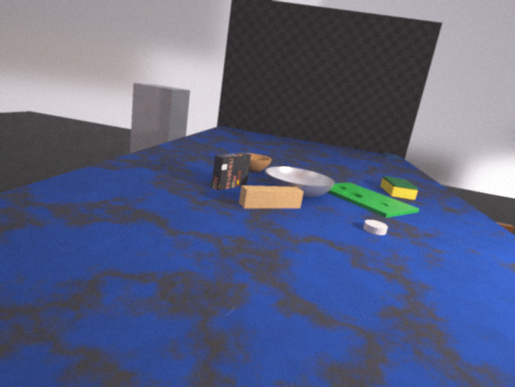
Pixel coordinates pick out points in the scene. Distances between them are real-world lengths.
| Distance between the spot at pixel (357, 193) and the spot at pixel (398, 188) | 126 millimeters |
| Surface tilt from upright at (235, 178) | 0° |
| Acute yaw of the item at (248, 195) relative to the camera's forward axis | 64° |
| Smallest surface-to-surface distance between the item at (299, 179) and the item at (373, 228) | 119 millimeters |
